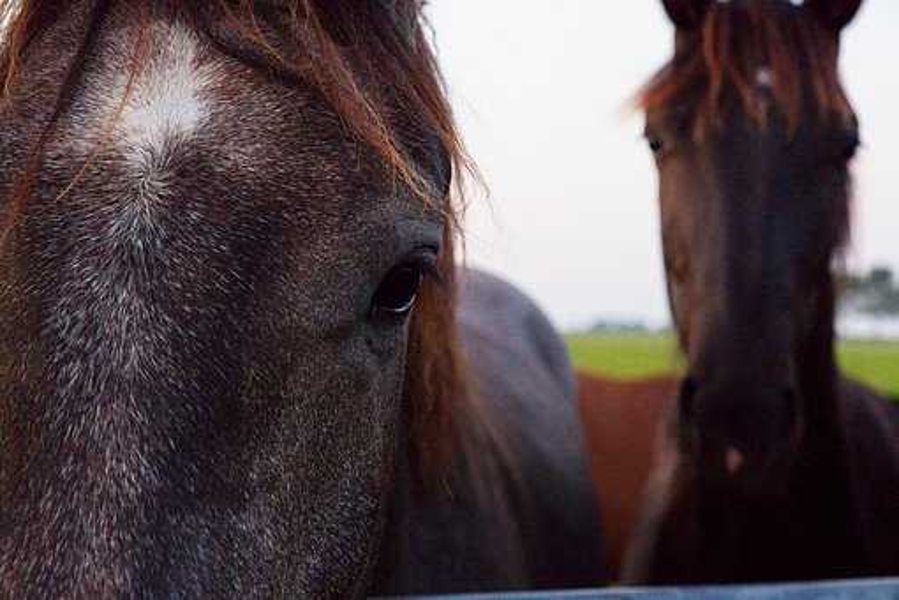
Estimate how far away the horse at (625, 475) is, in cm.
250.7
